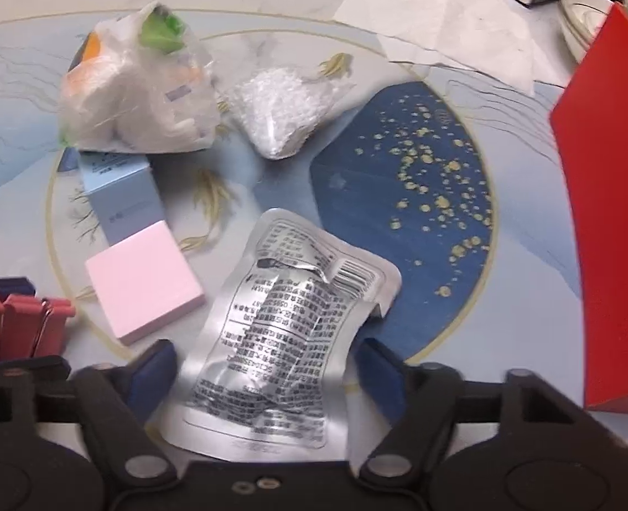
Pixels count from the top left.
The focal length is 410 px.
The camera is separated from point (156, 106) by 14.9 cm.
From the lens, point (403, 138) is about 22.7 cm away.
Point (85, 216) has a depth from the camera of 18.4 cm.
